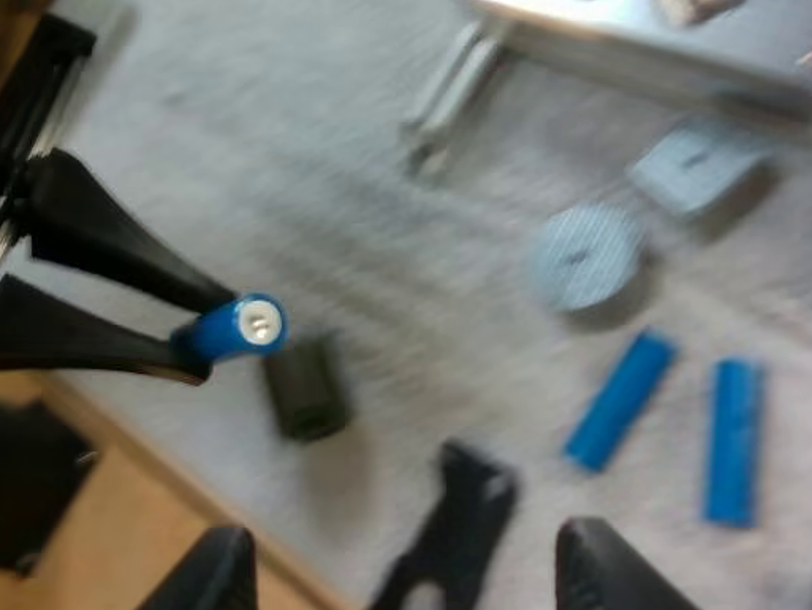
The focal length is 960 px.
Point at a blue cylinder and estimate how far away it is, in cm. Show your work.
Pixel: (632, 385)
Opposite edges: (578, 464), (664, 336)
Size in pixels = √((664 - 578)² + (464 - 336)²) = 154 px
Real size ≈ 6.3 cm
Distance from the camera = focal length × real size / size in pixels = 960 × 6.3 / 154 = 39.3 cm
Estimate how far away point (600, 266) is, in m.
0.407
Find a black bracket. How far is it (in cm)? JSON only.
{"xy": [448, 556], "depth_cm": 41.4}
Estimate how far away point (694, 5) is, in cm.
39.9
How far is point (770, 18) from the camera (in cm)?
37.6
